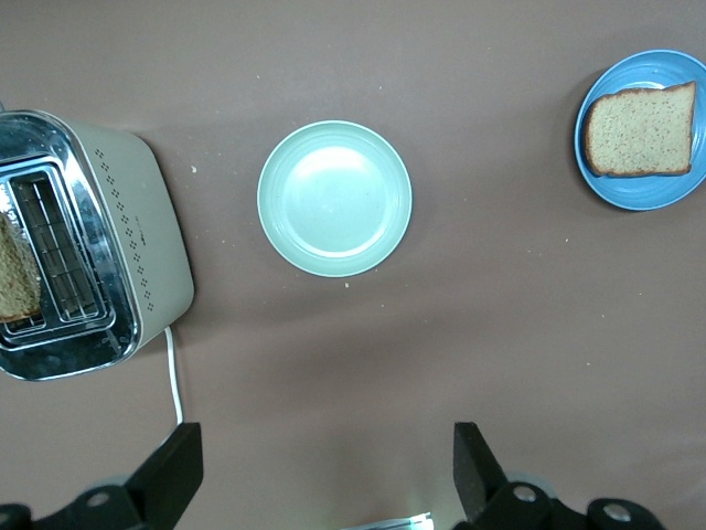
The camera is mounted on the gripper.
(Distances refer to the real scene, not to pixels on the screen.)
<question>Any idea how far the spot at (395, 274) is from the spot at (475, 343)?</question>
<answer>About 159 millimeters</answer>
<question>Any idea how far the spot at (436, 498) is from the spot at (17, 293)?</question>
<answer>About 622 millimeters</answer>
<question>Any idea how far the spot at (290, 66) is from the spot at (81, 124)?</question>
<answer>About 252 millimeters</answer>
